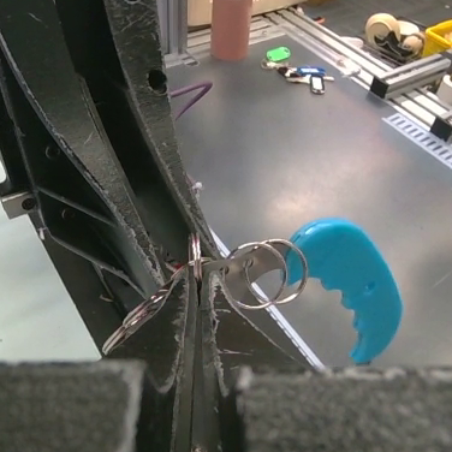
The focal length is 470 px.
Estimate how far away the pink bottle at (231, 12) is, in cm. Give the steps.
Real span ≈ 6.1 cm
Edge pixels: (212, 11), (250, 13)
Apparent span = sqrt((250 - 212)^2 + (13 - 11)^2) = 38 px
Distance from the camera = focal length * real span / apparent span = 470 * 6.1 / 38 = 75.4 cm
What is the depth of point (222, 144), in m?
0.635
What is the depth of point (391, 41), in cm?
221.9
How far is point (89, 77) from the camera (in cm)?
17.9
